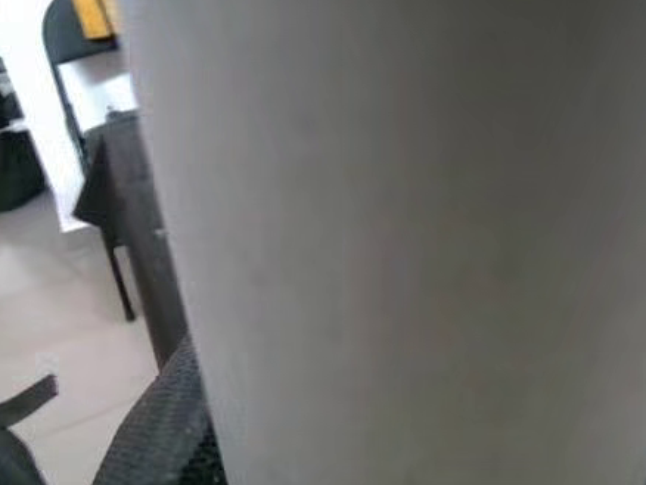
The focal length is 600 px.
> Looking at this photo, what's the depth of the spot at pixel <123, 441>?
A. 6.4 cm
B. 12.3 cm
A
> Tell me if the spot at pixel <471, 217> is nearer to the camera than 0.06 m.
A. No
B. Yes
B
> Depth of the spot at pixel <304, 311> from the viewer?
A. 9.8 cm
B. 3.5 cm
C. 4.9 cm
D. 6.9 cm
C
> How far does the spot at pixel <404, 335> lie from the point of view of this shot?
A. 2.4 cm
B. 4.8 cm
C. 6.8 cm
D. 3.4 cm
B
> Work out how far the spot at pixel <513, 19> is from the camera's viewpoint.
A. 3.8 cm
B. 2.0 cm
A
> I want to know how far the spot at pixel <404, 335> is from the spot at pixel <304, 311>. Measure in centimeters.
0.8 cm.
